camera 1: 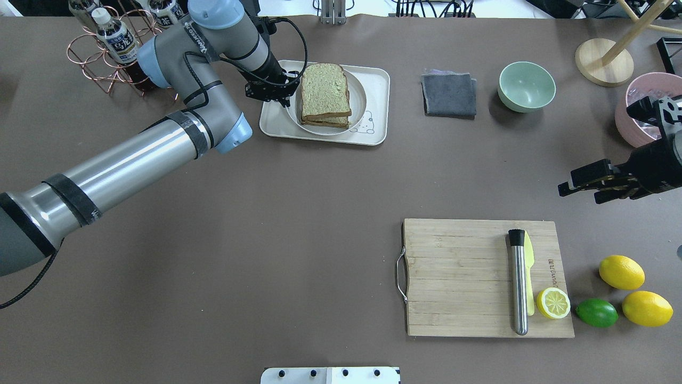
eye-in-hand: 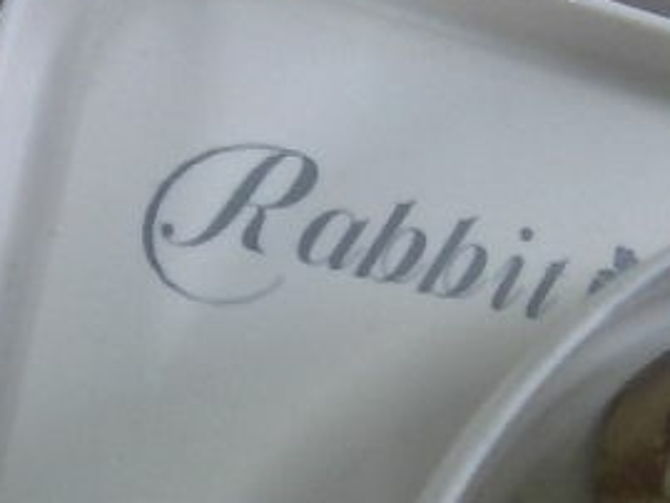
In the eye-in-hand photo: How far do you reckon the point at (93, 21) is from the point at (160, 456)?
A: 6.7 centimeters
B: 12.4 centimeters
A: 6.7 centimeters
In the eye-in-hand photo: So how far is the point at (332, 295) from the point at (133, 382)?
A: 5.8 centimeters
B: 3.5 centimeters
B: 3.5 centimeters
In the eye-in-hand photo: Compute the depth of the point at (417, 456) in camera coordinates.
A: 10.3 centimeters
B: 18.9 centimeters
B: 18.9 centimeters
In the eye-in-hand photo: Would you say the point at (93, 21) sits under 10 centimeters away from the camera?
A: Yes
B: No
B: No
